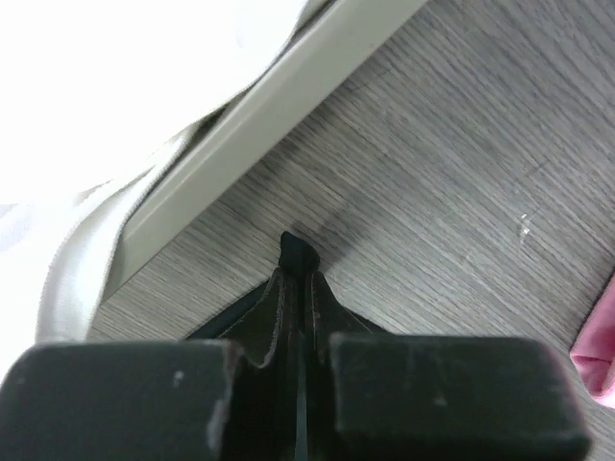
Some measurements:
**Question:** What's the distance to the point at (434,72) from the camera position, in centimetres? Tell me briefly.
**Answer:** The range from the camera to the point at (434,72) is 11.7 centimetres.

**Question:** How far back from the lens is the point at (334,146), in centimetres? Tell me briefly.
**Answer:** The point at (334,146) lies at roughly 12.9 centimetres from the camera.

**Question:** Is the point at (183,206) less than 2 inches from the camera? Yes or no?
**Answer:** no

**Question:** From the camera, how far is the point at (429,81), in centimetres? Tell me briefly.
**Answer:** The point at (429,81) appears at a camera distance of 11.8 centimetres.

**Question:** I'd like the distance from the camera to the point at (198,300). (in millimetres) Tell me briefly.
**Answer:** The distance from the camera to the point at (198,300) is 161 millimetres.

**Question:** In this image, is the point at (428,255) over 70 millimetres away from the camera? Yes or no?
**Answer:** yes

